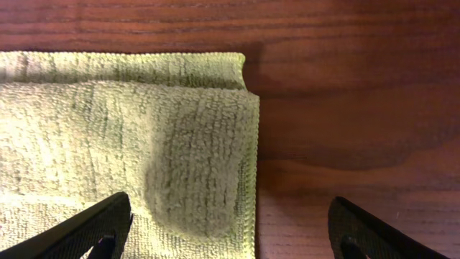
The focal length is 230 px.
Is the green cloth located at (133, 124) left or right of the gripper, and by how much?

Left: 4.3 cm.

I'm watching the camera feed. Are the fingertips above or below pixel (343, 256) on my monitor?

Above.

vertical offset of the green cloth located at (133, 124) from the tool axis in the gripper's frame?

Up: 2.8 cm.

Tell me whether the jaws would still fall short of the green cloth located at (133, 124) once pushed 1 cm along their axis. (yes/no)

Yes.

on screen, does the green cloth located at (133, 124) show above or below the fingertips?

Above.

